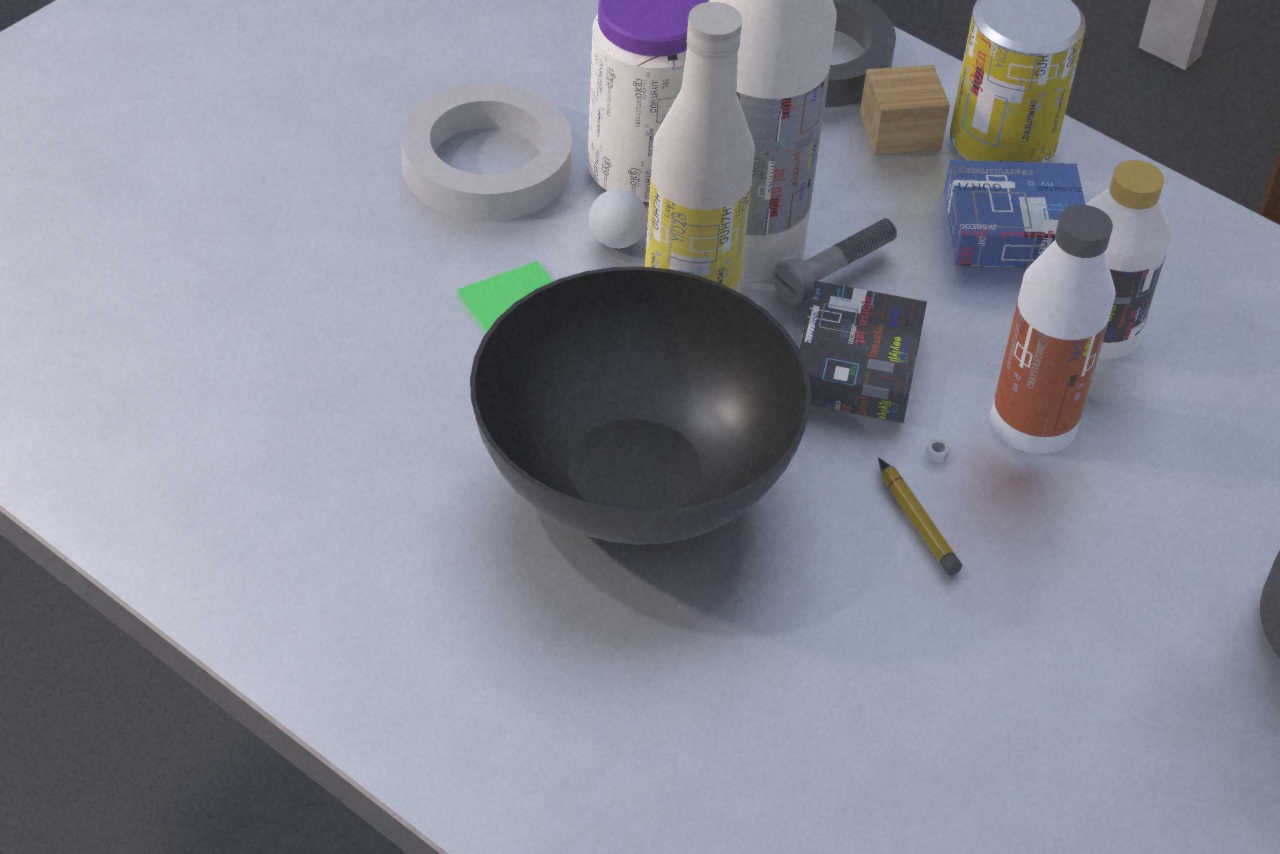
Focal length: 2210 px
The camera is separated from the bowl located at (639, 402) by 134 cm.
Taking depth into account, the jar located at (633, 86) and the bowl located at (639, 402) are 21 cm apart.
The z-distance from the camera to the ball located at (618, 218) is 141 cm.
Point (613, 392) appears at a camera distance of 134 cm.
